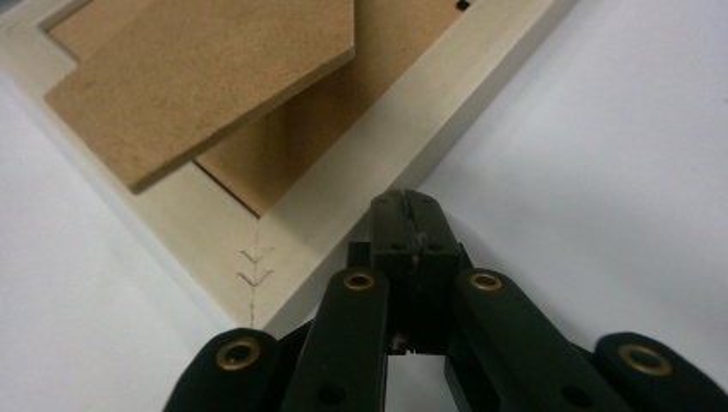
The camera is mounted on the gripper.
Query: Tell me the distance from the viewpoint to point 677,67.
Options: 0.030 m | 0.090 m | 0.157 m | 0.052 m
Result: 0.157 m
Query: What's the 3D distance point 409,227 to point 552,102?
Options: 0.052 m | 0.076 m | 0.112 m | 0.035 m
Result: 0.112 m
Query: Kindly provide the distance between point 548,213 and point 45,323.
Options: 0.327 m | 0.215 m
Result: 0.215 m
